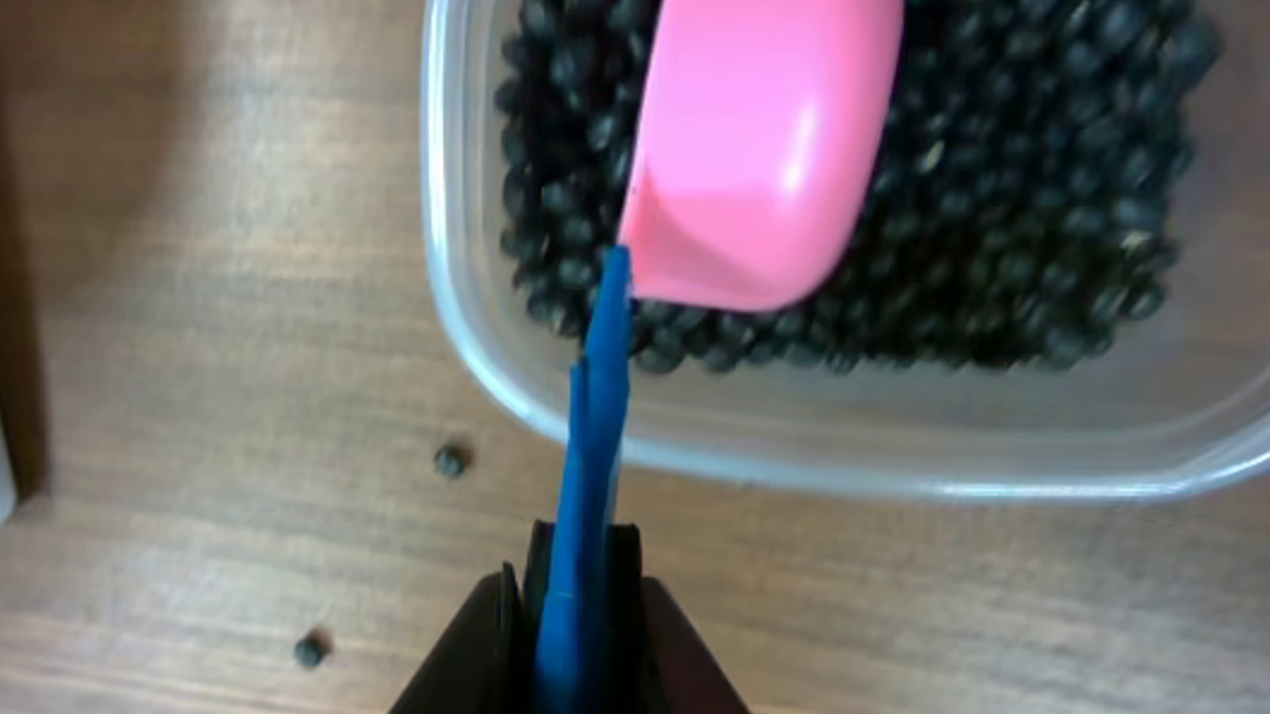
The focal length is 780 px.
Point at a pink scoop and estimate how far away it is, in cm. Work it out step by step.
Location: (777, 44)
Opposite edges: (649, 80), (881, 126)
Size in the image = sqrt((881 - 649)**2 + (126 - 80)**2) = 237 px
True size ~ 4.4 cm
Distance = focal length * true size / size in the image = 780 * 4.4 / 237 = 14.5 cm
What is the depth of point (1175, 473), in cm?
12.8
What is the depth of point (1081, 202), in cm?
16.5
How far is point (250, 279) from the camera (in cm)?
23.2
